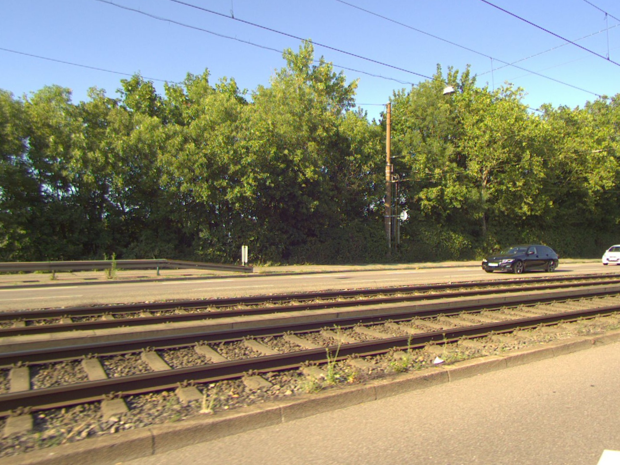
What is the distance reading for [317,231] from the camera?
1152 inches

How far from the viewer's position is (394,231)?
36.0m

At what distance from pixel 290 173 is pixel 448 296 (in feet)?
56.9

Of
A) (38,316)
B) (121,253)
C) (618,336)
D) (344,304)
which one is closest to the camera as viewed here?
(618,336)

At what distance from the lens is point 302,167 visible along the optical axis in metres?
26.5

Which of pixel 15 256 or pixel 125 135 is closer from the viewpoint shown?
pixel 15 256

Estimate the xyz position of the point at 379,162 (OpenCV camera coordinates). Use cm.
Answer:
(538, -530, 3443)

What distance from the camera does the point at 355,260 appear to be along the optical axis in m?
29.5

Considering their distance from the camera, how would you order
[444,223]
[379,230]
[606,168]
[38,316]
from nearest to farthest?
[38,316], [379,230], [444,223], [606,168]

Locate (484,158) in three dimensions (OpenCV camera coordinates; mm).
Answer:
(15064, -6137, 38162)

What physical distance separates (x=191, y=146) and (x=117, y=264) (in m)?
7.86

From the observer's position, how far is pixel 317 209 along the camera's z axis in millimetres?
30000

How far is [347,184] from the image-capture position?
3327cm

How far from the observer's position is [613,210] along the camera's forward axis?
52559 mm

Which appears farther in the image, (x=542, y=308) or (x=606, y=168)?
(x=606, y=168)

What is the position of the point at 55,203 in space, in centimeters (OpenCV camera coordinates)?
(-1177, -130, 1974)

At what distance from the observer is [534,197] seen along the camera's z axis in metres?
41.1

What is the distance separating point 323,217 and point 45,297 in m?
20.0

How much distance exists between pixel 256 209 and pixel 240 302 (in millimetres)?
17057

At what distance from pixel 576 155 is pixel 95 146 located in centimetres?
4562

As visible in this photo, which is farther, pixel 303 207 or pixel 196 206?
pixel 303 207

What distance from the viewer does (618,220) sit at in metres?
54.4

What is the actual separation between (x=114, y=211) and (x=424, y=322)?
1924 cm
